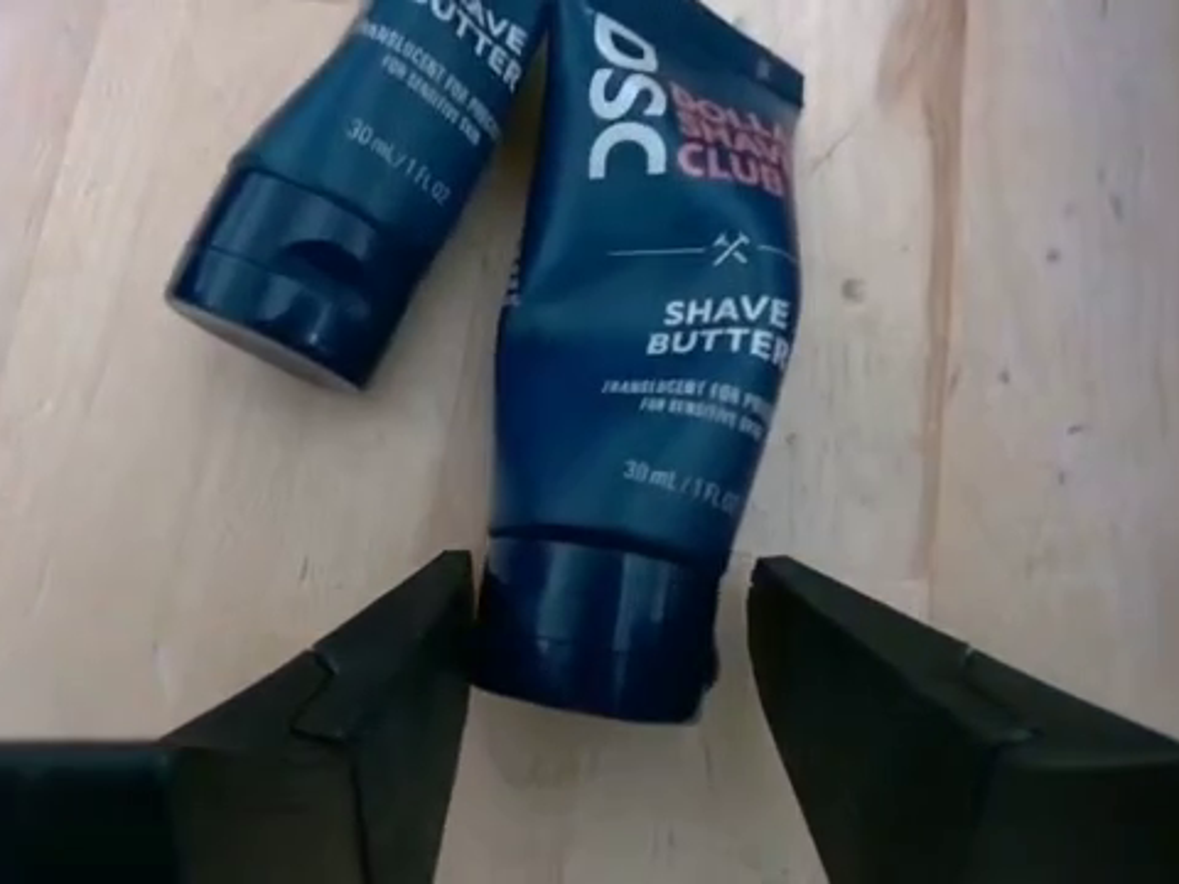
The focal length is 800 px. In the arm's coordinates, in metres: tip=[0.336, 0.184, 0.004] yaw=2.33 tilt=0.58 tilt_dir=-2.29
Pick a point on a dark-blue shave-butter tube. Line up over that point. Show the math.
Dark-blue shave-butter tube: pixel (647, 369)
Where the gripper would land: (604, 584)
Gap right in the picture ≈ 0.005 m
Gap up in the picture ≈ 0.023 m
Picture right, in the arm's axes = (cos(yaw), sin(yaw)) = (cos(2.33), sin(2.33)) = (-0.688, 0.725)
Picture up, in the arm's axes = (-sin(yaw), cos(yaw)) = (-0.725, -0.688)
Move = gap right × picture right + gap up × picture up = 0.005 × (-0.688, 0.725) + 0.023 × (-0.725, -0.688) = (-0.020, -0.012) m
Goal = tip + move = (0.336, 0.184) + (-0.020, -0.012) = (0.316, 0.172) m
Distance to move = √((-0.020)² + (-0.012)²) = 0.023 m
Lined up to begin with (within 0.02 m)? 0.023 ≥ 0.02, so no
